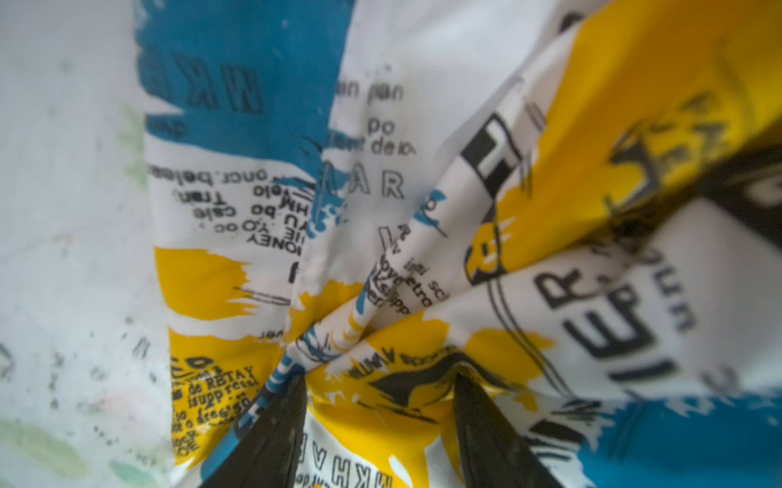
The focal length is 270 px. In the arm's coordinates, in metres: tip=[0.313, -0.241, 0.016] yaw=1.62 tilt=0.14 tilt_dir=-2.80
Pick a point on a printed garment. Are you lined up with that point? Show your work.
Printed garment: pixel (449, 216)
Spot straight below the gripper: (378, 393)
Gap right in the image ≈ 0.016 m
Gap up in the image ≈ 0.062 m
Image right, in the arm's axes = (cos(yaw), sin(yaw)) = (cos(1.62), sin(1.62)) = (-0.049, 0.999)
Image up, in the arm's axes = (-sin(yaw), cos(yaw)) = (-0.999, -0.049)
Move = gap right × image right + gap up × image up = 0.016 × (-0.049, 0.999) + 0.062 × (-0.999, -0.049) = (-0.063, 0.013) m
New position = tip + move = (0.313, -0.241) + (-0.063, 0.013) = (0.250, -0.228) m
Length of the move = √((-0.063)² + 0.013²) = 0.064 m
Lined up (within 0.02 m)? 0.064 ≥ 0.02, so no
